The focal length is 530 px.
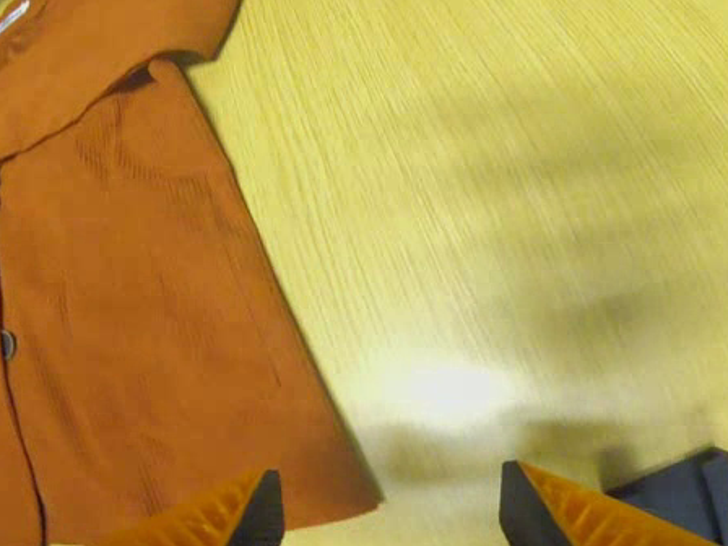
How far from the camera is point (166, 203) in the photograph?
0.934 feet

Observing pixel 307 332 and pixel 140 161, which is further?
pixel 140 161

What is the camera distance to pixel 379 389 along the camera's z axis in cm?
23.4

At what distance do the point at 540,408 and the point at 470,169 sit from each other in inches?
5.15

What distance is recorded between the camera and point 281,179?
0.905 ft

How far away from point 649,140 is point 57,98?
15.79 inches

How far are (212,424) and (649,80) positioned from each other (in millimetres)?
300

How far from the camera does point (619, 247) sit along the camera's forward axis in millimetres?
212

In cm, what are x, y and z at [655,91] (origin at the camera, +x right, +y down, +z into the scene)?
(14.8, -10.3, 22.0)

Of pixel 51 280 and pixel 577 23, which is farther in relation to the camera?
pixel 51 280

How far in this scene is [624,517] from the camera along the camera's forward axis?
0.100 metres

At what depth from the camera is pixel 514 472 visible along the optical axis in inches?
5.57

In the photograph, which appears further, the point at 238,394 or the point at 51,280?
the point at 51,280

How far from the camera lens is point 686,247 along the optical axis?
0.202 meters

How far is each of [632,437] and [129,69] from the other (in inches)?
14.78

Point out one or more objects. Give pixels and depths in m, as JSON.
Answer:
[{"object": "yellow wooden table", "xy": [566, 135], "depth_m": 0.231}, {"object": "orange button-front jacket", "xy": [77, 298], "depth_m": 0.290}]

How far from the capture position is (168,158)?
11.64 inches

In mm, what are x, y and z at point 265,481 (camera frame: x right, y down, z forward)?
(-28, 68, 137)
